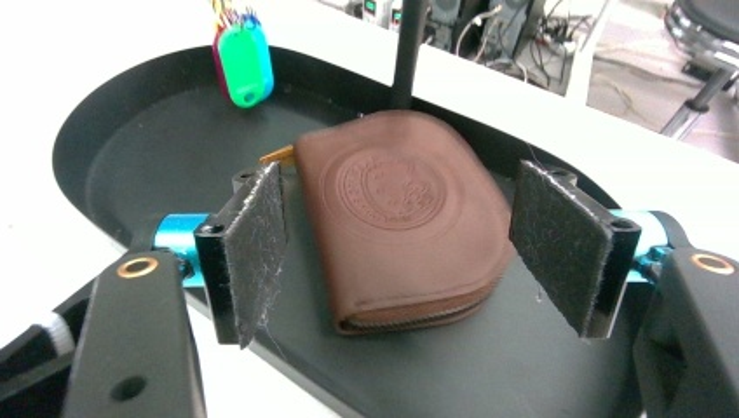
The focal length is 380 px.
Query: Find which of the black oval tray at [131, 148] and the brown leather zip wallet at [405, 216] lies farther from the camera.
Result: black oval tray
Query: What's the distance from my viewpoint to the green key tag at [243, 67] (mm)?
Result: 211
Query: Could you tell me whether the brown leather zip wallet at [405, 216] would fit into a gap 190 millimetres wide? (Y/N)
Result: Y
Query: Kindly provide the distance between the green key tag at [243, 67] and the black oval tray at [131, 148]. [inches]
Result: 3.2
